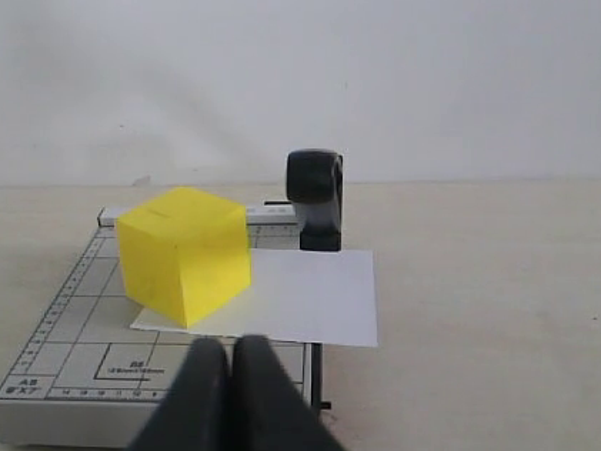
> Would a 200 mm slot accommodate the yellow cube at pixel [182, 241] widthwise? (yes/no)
yes
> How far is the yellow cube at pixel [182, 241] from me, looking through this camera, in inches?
Roughly 16.1 in.
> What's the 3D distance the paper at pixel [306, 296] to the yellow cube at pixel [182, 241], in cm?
That's roughly 9.4 cm.
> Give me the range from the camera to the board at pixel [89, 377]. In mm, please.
The depth is 396 mm.
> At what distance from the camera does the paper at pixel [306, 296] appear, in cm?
45.0 cm.
